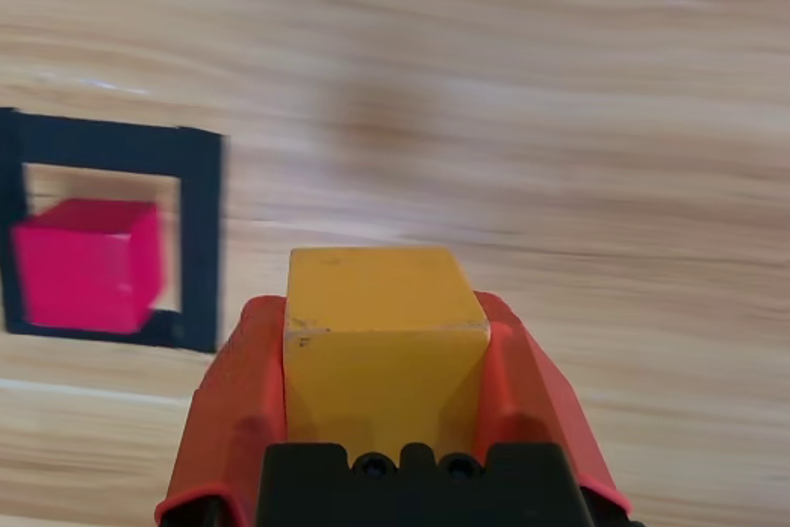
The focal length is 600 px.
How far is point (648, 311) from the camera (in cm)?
26.0
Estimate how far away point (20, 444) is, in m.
0.304
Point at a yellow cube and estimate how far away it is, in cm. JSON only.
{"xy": [388, 335], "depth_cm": 11.6}
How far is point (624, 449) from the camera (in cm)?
29.2
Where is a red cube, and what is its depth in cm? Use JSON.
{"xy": [88, 253], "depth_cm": 21.5}
